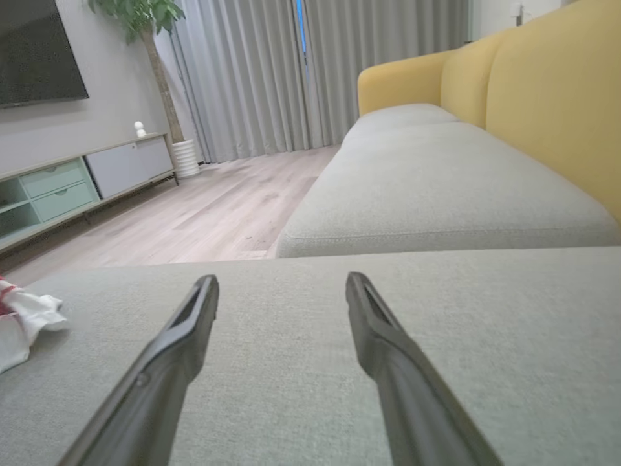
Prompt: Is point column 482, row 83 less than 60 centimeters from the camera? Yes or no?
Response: No

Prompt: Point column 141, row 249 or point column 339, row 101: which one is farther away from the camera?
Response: Point column 339, row 101

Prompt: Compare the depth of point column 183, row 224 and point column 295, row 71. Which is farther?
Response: Point column 295, row 71

